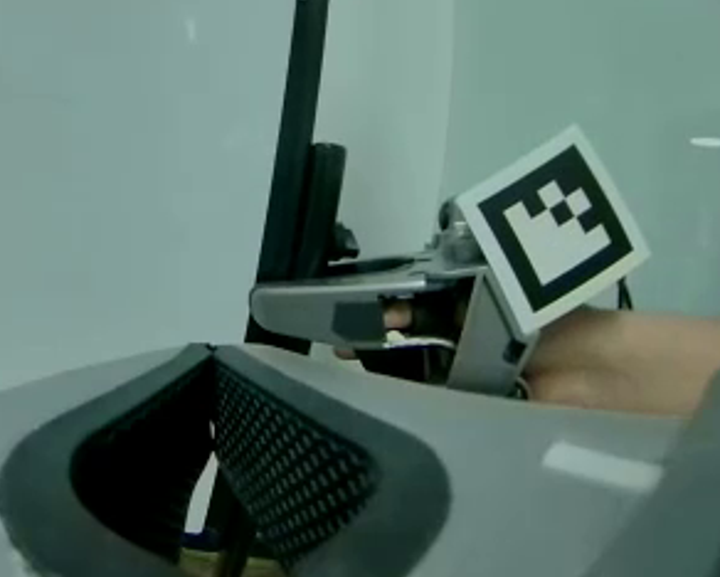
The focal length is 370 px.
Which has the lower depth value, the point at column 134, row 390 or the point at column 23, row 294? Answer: the point at column 134, row 390
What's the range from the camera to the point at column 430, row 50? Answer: 69.5 centimeters
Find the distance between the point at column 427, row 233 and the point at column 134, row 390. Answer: 76.2 centimeters
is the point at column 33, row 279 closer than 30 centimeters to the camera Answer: yes
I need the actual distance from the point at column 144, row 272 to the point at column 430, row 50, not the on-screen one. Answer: 73.9 centimeters
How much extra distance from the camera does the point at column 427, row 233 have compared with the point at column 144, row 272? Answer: 59.6 centimeters
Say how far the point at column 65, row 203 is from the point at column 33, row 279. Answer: 5.7 centimeters
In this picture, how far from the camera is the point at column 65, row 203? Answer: 17.2 centimeters
